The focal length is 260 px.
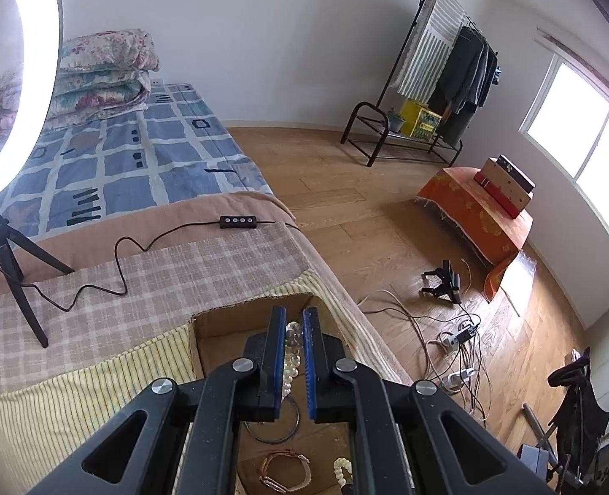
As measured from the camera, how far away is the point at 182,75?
3.475 ft

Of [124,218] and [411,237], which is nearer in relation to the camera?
[124,218]

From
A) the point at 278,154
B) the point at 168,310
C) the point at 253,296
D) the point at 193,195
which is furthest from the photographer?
the point at 278,154

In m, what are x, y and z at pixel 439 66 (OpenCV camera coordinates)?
(1.004, -1.318, 1.363)

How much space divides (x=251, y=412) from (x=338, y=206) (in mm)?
1167

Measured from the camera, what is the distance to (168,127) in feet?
2.262

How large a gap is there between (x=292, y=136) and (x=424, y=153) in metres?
1.570

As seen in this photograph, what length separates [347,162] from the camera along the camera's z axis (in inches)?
62.15

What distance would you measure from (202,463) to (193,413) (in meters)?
0.025

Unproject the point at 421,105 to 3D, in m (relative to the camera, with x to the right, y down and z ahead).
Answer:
(0.913, -1.089, 1.639)

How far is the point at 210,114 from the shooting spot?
0.833 metres

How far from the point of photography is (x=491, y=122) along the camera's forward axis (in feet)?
6.362

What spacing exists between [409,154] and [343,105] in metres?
0.787

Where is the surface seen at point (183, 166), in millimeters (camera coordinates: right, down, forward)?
(-291, -197, 562)

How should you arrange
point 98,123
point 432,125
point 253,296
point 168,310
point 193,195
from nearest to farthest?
point 168,310 < point 253,296 < point 193,195 < point 98,123 < point 432,125

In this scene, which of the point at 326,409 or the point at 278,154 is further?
the point at 278,154

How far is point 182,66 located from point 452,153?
2728mm

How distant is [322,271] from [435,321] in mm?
690

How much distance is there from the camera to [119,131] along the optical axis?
59.8 cm

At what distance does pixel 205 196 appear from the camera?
48.7 cm

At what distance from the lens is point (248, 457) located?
216 millimetres

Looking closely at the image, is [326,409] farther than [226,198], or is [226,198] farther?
[226,198]

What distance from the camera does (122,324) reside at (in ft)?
0.896
